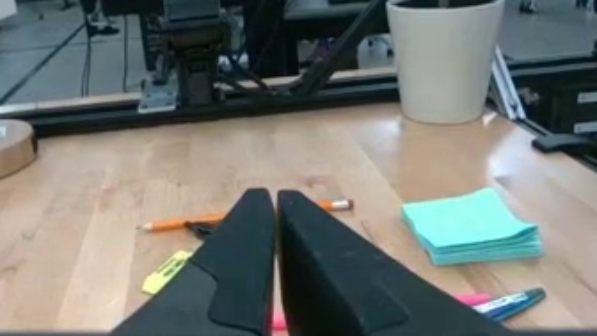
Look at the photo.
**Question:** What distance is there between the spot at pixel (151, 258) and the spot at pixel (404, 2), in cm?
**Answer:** 46.7

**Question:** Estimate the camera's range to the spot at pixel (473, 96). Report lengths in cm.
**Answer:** 69.4

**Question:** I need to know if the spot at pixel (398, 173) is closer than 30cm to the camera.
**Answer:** No

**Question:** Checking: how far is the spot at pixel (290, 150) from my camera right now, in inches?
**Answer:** 25.4

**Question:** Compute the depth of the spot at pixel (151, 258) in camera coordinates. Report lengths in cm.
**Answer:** 45.1

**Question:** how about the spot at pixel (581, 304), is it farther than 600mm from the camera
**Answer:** No

